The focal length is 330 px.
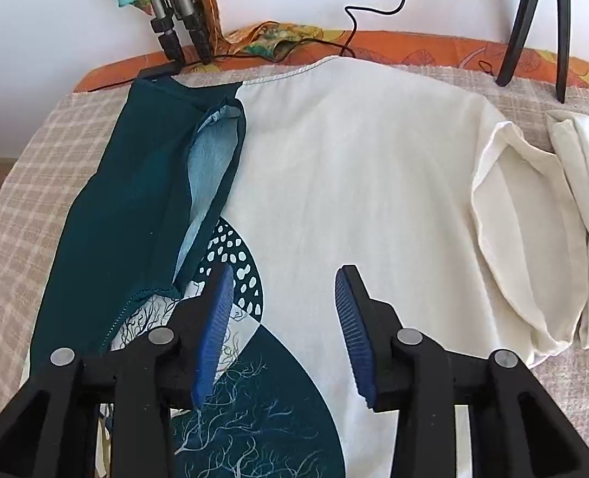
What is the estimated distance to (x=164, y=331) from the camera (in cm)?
8.1

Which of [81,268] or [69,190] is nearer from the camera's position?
[81,268]

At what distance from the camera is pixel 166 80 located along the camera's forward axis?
33.9 cm

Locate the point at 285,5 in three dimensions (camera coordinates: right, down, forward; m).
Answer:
(-0.008, -0.279, 0.333)

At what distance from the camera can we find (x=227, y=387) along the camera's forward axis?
190 millimetres

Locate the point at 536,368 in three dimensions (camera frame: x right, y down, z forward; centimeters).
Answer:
(14.9, 8.7, 15.7)

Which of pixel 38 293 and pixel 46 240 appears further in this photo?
pixel 46 240

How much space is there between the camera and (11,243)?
301 millimetres

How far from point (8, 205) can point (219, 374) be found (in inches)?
15.55

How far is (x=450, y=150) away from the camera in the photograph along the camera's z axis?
235 mm

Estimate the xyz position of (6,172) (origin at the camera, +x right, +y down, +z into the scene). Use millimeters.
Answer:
(-1187, -219, 987)

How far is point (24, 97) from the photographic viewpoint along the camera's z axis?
0.601m

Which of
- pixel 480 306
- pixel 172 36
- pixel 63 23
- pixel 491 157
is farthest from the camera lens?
pixel 63 23

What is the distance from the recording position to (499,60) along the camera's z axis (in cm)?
28.3

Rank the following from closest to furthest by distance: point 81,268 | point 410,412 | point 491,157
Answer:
1. point 410,412
2. point 491,157
3. point 81,268

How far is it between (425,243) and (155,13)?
0.389 metres

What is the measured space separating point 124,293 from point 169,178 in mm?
103

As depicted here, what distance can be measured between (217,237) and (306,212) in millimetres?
68

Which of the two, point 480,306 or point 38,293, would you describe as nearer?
point 480,306

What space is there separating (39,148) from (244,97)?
0.341m

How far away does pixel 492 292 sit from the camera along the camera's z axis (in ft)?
0.614

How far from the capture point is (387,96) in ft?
0.906

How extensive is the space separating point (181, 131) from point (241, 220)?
0.114 meters
